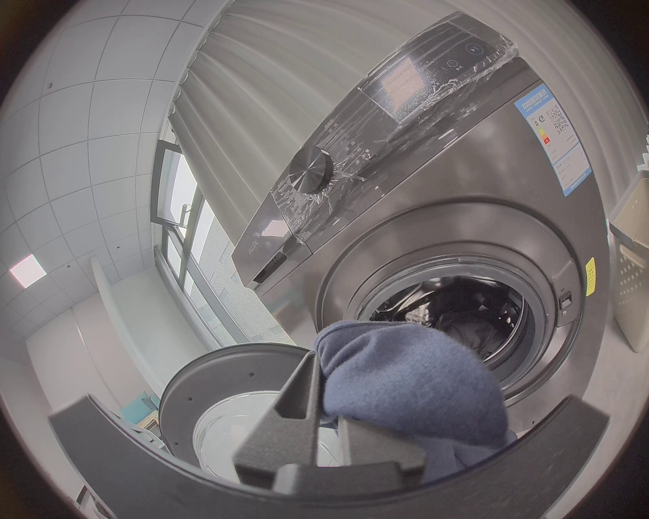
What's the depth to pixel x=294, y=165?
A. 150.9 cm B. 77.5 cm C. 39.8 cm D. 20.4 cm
D
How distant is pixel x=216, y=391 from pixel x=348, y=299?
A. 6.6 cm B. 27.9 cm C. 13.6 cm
B
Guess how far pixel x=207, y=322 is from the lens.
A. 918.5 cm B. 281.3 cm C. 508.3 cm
B
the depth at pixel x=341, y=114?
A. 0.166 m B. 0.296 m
A
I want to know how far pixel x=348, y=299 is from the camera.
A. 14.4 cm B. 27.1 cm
B
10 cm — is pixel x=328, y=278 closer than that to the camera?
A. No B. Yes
A
